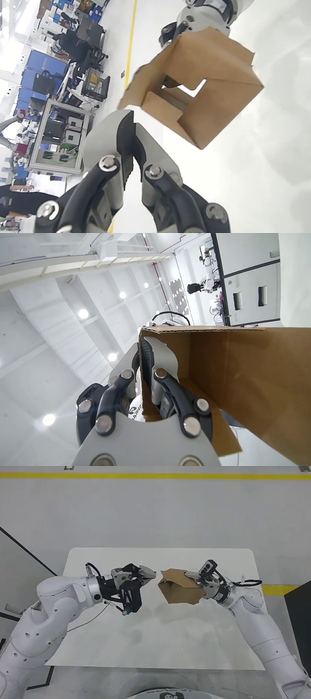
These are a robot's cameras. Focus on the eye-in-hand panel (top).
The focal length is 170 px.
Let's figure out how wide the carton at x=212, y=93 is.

roughly 9.3 cm

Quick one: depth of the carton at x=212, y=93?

roughly 16.0 cm

